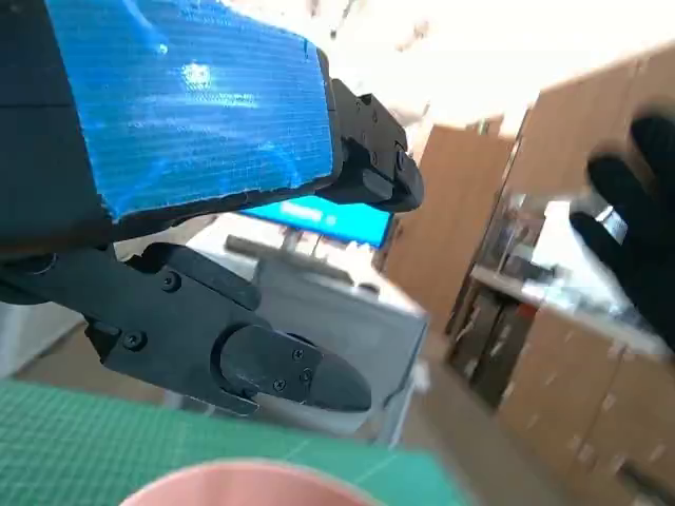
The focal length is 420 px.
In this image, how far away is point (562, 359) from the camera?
2290 millimetres

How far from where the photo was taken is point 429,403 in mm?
2596

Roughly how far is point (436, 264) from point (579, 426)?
2.08 m

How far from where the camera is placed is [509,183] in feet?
11.70

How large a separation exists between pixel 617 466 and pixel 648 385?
1.222 feet

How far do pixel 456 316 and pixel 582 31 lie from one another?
247.6 centimetres

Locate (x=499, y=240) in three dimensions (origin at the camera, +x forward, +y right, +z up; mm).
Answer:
(3671, 1451, 131)

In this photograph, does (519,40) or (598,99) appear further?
(519,40)

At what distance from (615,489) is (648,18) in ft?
9.51

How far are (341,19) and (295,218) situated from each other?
363.4cm

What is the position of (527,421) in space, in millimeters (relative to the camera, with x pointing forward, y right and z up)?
(2357, 1101, -951)

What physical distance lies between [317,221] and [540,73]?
3538 mm

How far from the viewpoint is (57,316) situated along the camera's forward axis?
1692mm

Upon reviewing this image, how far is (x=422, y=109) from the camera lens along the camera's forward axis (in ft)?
14.49

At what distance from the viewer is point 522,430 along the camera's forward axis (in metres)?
2.37

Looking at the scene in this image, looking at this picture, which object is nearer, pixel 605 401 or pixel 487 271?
pixel 605 401

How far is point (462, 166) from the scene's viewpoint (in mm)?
3861

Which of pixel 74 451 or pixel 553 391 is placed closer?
pixel 74 451

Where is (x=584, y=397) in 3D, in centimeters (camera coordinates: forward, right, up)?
(205.2, 124.5, -71.4)

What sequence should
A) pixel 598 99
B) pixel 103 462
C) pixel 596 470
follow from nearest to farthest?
pixel 103 462
pixel 596 470
pixel 598 99

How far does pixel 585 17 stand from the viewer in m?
3.01

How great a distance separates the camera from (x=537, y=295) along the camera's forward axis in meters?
2.75

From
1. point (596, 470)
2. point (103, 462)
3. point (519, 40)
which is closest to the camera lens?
point (103, 462)
